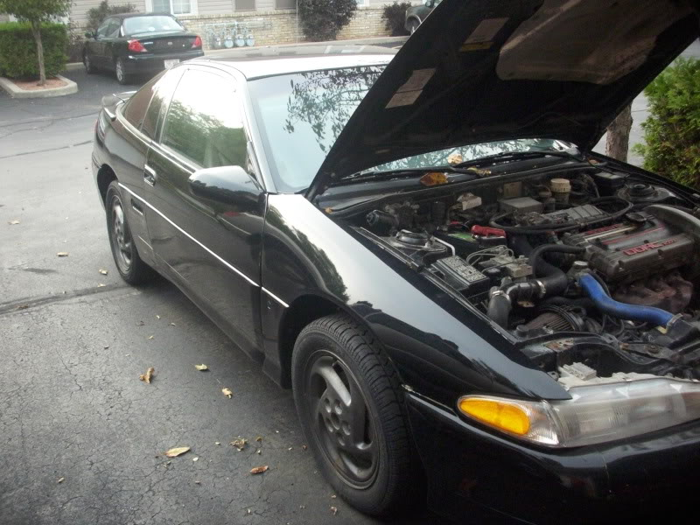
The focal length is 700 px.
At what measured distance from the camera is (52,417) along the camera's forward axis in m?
3.62

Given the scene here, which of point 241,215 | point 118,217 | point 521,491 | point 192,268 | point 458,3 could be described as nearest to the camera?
point 521,491

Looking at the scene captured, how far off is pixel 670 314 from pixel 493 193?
1268mm

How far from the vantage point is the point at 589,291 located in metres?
2.92

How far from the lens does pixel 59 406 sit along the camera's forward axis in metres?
3.72

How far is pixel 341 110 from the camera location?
142 inches

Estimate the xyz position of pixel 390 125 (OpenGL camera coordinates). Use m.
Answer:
(0.19, 0.64, -3.28)

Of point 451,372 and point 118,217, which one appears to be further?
point 118,217

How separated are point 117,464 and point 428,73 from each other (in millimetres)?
2269

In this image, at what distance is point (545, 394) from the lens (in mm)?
2180

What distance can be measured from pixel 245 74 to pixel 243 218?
938mm

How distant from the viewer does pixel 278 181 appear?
10.7ft

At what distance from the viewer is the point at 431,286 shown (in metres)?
2.59

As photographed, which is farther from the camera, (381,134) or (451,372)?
(381,134)

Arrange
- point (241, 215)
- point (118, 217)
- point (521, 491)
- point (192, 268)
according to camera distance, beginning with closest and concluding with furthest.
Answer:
point (521, 491), point (241, 215), point (192, 268), point (118, 217)

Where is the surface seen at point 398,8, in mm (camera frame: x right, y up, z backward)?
(1681, 8800, -24281)

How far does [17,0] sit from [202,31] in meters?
8.64

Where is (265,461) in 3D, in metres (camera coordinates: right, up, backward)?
(-0.39, -0.93, -3.26)

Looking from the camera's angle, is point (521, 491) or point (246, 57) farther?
point (246, 57)

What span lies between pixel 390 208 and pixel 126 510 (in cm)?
175

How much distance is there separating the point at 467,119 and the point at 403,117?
513mm

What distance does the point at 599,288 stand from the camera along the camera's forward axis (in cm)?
292

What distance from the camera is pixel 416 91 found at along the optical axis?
3.17 m
